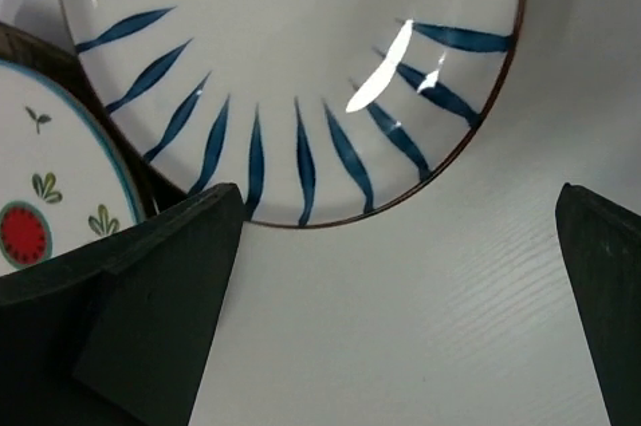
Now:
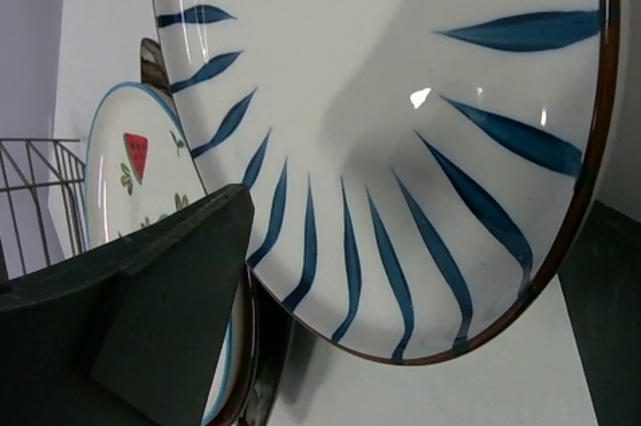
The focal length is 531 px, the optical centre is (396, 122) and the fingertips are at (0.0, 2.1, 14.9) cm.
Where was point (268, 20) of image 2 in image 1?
out of view
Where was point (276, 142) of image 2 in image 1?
[216, 84]
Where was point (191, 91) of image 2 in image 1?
[101, 50]
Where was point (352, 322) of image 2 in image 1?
[310, 210]
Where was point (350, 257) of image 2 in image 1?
[303, 162]
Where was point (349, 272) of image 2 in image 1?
[302, 174]
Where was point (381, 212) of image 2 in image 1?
[338, 115]
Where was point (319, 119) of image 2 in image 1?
[270, 54]
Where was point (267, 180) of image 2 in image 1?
[201, 120]
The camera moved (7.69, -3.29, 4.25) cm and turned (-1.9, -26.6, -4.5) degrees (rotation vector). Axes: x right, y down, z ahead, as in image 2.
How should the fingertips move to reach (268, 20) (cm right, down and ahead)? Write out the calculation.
Same point in image 1: out of view, so can't triangulate
Depth: about 18.1 cm
Right of the camera = (x - centre x) * depth / focal length = (268 - 396) * 18.1 / 531 = -4.4 cm
Down from the camera = (y - centre y) * depth / focal length = (20 - 122) * 18.1 / 531 = -3.5 cm
From the fingertips = (right, down, depth) - fingertips = (-4.4, -3.5, 18.1) - (0.0, 2.1, 14.9) = (-4.4, -5.6, 3.2) cm
If I closed now, would that point be between the fingertips? no
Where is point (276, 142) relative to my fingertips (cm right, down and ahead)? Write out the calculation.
Same point in image 1: (216, 84)
Lens distortion: small
Corrected for the turn = (216, 84) rotated by (1.9, 26.6, 4.5) degrees = (473, 64)
Parallax in x = 473 - 276 = 197 px
Pixels from centre = 473 - 396 = 77 px
Depth = (focal length * move right - pixels from centre * move ahead) / parallax = (531 * 7.69 - 77 * 4.25) / 197 = (4083.39 - 327.25) / 197 = 3756.14 / 197 = 19.1 cm
Right of the camera = (x - centre x) * depth / focal length = (276 - 396) * 19.1 / 531 = -4.3 cm
Down from the camera = (y - centre y) * depth / focal length = (142 - 122) * 19.1 / 531 = 0.7 cm
From the fingertips = (right, down, depth) - fingertips = (-4.3, 0.7, 19.1) - (0.0, 2.1, 14.9) = (-4.3, -1.4, 4.2) cm
If I closed now, would that point be between the fingertips? no
